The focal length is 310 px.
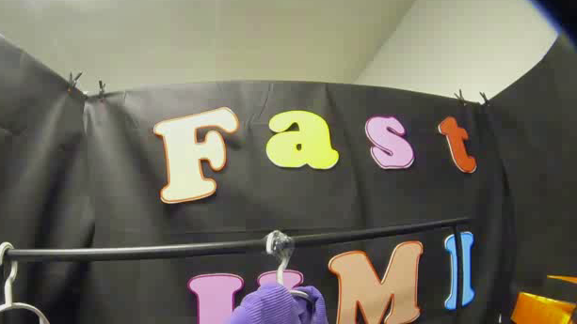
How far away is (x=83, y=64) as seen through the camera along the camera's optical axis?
1.947 metres

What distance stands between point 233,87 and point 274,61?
58.79 inches

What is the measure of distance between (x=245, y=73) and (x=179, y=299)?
7.205 feet

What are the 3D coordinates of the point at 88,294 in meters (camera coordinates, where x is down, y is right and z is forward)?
(0.392, -0.503, 0.581)

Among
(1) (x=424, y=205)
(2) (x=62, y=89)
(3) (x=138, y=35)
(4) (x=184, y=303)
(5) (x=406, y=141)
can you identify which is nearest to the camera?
(4) (x=184, y=303)

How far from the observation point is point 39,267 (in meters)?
0.444

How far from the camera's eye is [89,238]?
636mm

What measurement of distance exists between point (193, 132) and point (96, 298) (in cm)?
62.3

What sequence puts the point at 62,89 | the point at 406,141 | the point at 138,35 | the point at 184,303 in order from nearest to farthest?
the point at 184,303, the point at 62,89, the point at 406,141, the point at 138,35

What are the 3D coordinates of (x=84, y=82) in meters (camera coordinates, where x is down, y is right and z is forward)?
(-0.379, -0.703, 0.895)

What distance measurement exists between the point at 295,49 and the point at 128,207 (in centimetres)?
201.6

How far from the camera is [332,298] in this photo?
0.732m

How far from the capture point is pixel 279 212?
0.816 meters

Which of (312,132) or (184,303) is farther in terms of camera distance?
(312,132)

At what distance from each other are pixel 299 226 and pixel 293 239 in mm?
428

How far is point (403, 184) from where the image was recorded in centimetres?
95.9

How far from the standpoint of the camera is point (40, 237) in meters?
0.484

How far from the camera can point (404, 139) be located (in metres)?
1.057

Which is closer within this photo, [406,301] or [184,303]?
[184,303]

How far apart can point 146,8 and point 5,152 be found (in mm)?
1759

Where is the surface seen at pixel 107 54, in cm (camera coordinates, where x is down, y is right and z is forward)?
(-105.0, -128.6, 193.5)

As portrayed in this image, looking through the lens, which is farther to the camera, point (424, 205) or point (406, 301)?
point (424, 205)

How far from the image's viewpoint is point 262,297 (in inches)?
11.19
